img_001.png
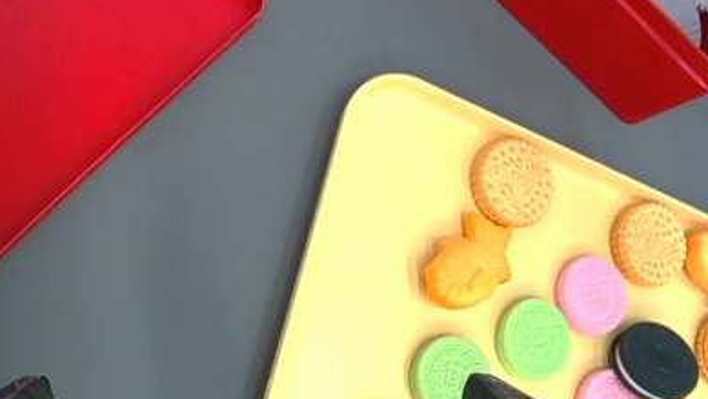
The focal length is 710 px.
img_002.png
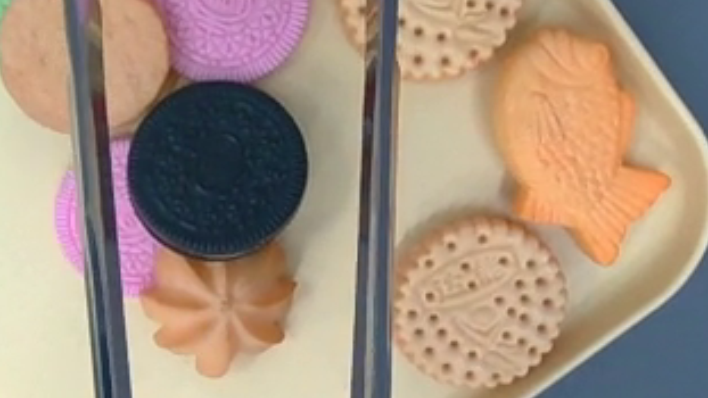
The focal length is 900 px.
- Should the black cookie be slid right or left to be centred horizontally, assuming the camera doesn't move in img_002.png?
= right
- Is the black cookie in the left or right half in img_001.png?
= right
